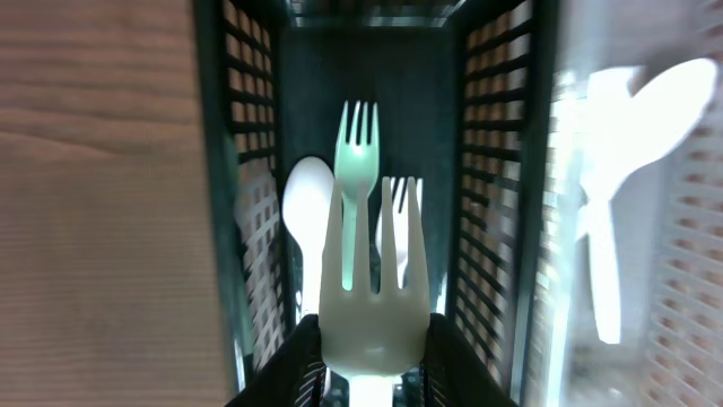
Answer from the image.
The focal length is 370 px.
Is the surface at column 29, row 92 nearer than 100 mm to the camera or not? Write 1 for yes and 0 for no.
0
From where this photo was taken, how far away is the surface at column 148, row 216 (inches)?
8.8 in or so.
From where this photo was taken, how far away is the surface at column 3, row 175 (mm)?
I'd say 215 mm.
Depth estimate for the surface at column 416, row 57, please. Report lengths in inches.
Depth: 8.3 in.
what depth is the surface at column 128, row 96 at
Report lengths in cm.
Depth: 21.0 cm.
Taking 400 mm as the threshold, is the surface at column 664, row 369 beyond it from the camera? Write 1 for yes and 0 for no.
0
